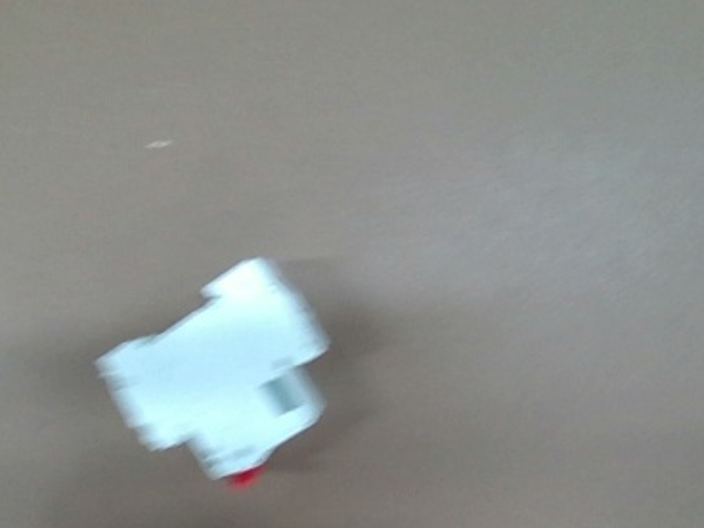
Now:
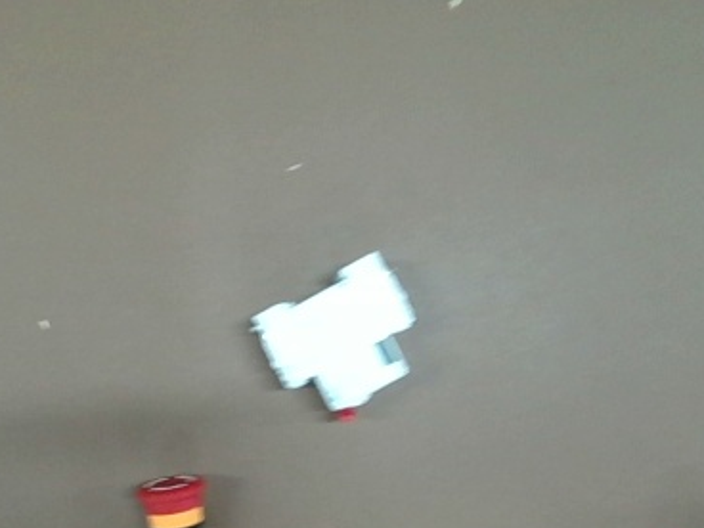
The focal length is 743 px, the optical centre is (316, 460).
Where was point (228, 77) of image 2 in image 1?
[57, 28]
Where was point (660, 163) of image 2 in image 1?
[702, 67]
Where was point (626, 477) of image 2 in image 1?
out of view
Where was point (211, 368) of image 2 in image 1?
[83, 418]
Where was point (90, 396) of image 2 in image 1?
out of view
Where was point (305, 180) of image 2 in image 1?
[173, 159]
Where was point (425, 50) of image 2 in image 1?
out of view
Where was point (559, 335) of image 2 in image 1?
[551, 343]
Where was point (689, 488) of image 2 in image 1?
out of view
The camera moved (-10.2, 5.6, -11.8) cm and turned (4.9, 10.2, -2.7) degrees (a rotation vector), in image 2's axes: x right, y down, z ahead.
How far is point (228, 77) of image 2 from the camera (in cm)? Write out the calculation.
Same point in image 1: (57, 28)
Lens distortion: small
Without the rotation = (57, 28) rotated by (-4.9, -10.2, 2.7) degrees = (-65, 65)
Shift in x = -65 - 228 = -293 px
Pixels from centre = -65 - 316 = -381 px
Depth = (focal length · move right - pixels from centre · move ahead) / shift = (743 · (-10.2) - (-381) · (-11.8)) / (-293) = (-7578.6 - 4495.8) / (-293) = -12074.4 / (-293) = 41.2 cm
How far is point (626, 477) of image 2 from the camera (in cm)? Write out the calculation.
Same point in image 1: out of view, so can't triangulate
Depth ≈ 45.1 cm
